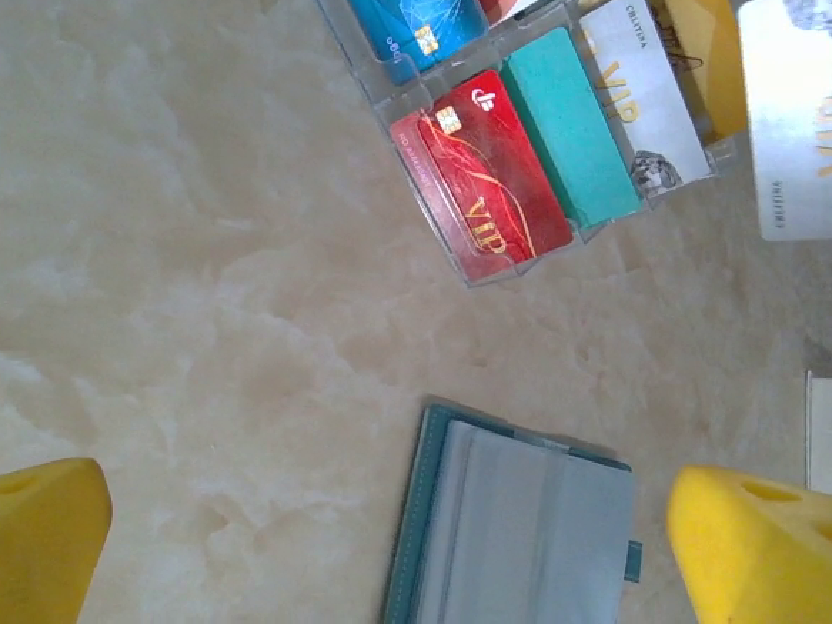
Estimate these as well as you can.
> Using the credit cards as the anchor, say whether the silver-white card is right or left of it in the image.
Right.
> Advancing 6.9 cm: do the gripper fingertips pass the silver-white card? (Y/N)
N.
